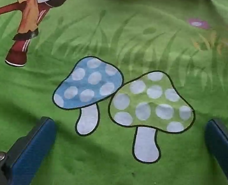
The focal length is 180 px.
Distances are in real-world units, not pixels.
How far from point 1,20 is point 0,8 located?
0.082 ft

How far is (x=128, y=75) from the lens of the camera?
0.459 ft

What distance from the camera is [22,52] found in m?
0.160

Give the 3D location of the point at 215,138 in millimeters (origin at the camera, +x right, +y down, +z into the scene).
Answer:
(61, 30, 95)

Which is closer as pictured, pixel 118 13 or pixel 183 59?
pixel 183 59

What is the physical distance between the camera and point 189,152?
0.107 metres

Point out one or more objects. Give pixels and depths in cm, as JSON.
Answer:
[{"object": "green cartoon bedspread", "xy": [133, 39], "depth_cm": 15.9}]

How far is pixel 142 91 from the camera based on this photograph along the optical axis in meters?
0.132

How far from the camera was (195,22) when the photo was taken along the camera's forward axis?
16.9 cm

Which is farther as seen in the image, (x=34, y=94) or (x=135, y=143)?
(x=34, y=94)

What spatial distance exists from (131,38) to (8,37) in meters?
0.134

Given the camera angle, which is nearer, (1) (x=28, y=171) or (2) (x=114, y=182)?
(1) (x=28, y=171)

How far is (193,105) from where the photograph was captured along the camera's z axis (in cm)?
12.3

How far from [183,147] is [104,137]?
0.172ft

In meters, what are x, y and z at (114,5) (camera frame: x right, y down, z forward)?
(-0.002, -0.100, 0.190)

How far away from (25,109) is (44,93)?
0.020 metres

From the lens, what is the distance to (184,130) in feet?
0.375

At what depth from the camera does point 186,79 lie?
0.134 metres
